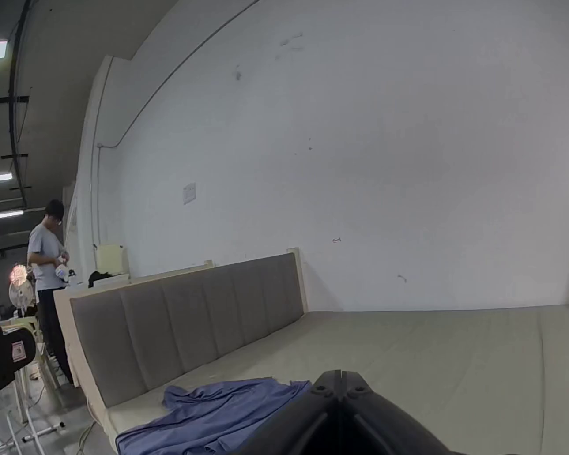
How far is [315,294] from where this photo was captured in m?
1.410

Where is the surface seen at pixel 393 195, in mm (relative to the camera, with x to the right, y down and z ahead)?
(518, -166, 1130)

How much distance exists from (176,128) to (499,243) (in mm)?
2814

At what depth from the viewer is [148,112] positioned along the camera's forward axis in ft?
9.662

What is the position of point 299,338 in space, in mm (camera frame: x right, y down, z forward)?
(50, 466, 988)

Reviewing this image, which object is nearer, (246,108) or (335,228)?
(335,228)

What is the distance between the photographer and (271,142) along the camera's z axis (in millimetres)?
1609

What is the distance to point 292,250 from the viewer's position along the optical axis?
1.473 meters

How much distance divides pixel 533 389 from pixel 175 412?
0.862 metres

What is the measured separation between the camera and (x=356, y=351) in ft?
2.457

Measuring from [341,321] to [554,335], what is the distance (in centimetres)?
92.5

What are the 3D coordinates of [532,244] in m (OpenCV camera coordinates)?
(1.046, 0.025, 0.711)

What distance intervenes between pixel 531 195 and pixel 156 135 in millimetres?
3397

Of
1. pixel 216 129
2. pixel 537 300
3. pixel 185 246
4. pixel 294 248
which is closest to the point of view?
pixel 537 300

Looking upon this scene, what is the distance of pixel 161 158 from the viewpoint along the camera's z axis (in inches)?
101.85

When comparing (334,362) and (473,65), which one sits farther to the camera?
(473,65)

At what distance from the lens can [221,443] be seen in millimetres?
367

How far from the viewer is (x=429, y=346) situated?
0.647 metres

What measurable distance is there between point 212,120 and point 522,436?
2456mm

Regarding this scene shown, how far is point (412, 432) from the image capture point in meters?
0.048

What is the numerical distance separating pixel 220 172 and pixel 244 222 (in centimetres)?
48.0

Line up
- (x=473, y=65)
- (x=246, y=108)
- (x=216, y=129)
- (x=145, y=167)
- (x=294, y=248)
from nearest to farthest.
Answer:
(x=473, y=65)
(x=294, y=248)
(x=246, y=108)
(x=216, y=129)
(x=145, y=167)

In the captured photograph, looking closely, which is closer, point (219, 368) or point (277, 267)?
point (219, 368)
